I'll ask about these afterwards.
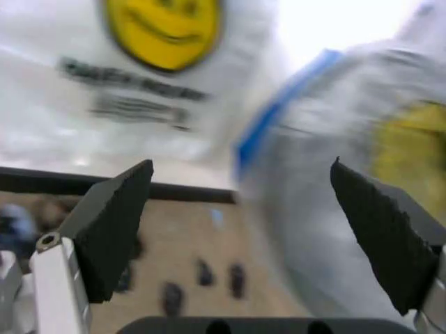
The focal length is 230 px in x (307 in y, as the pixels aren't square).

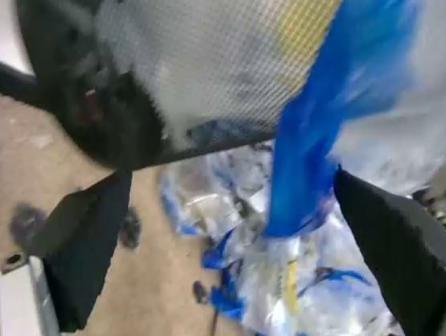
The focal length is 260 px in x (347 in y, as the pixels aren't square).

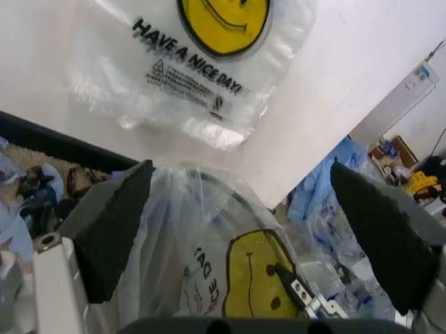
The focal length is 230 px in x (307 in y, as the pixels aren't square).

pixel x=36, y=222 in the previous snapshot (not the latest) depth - 40.8 cm
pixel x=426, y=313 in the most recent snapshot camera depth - 7.5 cm
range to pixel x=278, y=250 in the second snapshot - 84.1 cm
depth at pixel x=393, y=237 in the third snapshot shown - 8.8 cm
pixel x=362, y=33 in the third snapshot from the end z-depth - 46.9 cm
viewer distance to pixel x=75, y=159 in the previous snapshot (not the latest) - 53.1 cm
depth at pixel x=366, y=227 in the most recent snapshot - 10.2 cm
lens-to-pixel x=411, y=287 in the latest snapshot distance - 8.1 cm
